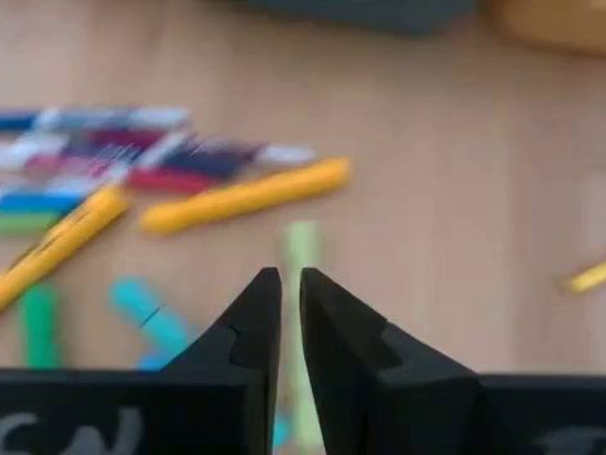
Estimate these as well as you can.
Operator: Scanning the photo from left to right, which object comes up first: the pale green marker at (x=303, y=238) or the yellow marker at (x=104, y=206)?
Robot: The yellow marker.
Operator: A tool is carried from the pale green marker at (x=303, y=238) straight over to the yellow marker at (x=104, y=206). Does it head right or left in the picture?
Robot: Left.
